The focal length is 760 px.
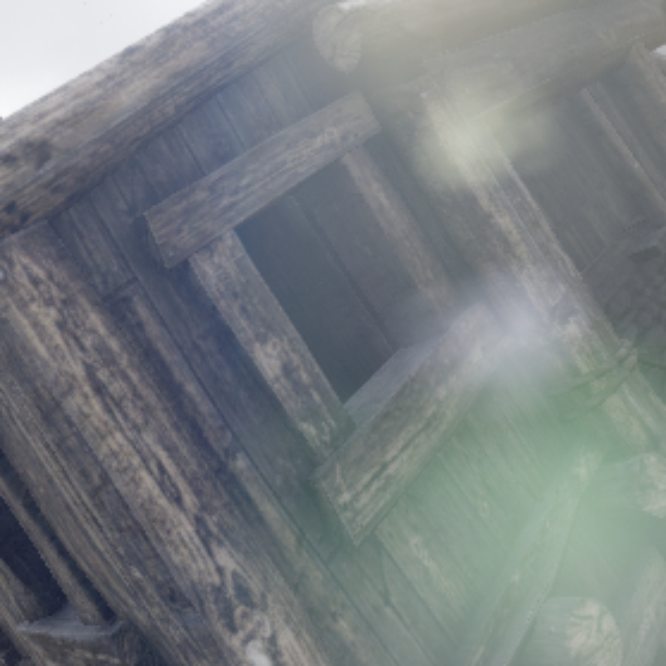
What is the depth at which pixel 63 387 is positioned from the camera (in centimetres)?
284

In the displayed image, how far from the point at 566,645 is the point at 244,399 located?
1590mm

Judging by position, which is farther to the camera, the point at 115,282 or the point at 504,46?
the point at 504,46

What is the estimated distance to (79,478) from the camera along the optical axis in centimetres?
288

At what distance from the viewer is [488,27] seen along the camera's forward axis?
534 centimetres

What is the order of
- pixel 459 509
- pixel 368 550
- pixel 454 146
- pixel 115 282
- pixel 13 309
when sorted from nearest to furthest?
pixel 13 309, pixel 115 282, pixel 368 550, pixel 459 509, pixel 454 146

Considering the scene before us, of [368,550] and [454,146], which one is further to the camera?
[454,146]

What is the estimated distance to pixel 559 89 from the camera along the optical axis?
177 inches

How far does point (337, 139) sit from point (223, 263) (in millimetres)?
871

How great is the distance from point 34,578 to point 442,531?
1.98 meters

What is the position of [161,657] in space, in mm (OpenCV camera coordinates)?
(-595, 1181, 3266)

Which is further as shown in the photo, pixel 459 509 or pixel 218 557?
pixel 459 509

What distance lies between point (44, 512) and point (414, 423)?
57.1 inches

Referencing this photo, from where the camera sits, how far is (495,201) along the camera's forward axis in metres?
3.85

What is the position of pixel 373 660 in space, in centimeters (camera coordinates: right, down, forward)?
(19, 121, 313)

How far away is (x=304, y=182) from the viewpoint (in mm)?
3716

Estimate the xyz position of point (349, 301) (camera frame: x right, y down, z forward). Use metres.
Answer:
(0.14, -0.24, 5.34)

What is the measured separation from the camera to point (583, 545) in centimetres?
384

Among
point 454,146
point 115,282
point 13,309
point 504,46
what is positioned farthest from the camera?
point 504,46

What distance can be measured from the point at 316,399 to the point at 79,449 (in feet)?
2.87

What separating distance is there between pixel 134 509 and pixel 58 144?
4.35 feet

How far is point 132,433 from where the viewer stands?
2.85 m

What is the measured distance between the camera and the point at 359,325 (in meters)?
5.34
